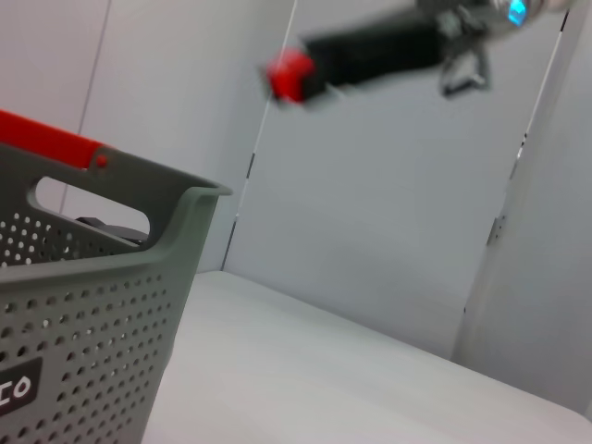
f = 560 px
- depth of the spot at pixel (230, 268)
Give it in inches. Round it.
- 38 in
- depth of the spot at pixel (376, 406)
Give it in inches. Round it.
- 23 in
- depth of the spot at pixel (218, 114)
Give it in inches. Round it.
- 32 in
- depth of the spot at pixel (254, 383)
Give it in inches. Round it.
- 22 in
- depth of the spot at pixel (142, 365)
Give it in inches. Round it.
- 13 in
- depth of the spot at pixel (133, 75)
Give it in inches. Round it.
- 25 in
